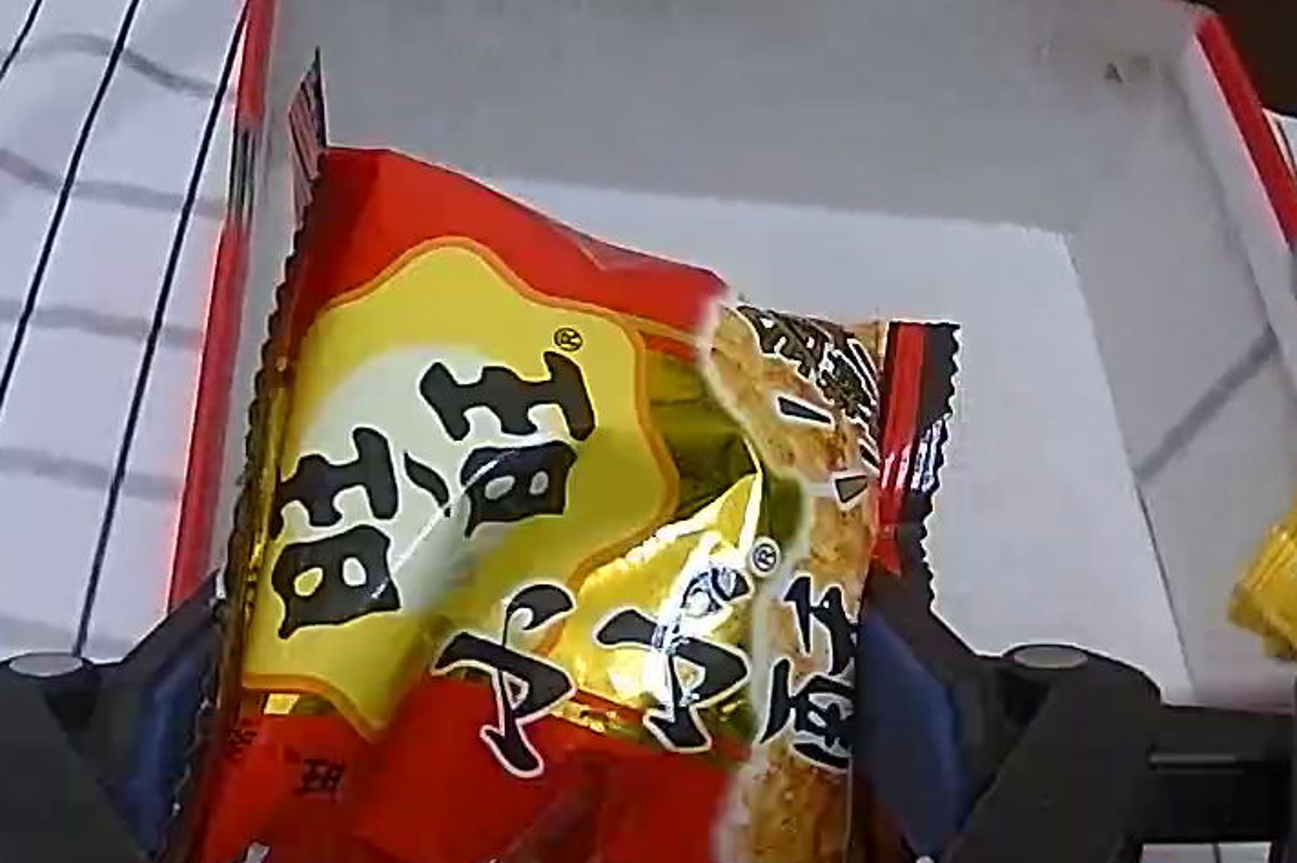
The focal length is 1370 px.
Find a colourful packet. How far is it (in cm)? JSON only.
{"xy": [567, 505], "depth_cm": 12.6}
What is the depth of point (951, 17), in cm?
37.6
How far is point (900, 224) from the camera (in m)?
0.441
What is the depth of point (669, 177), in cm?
42.4
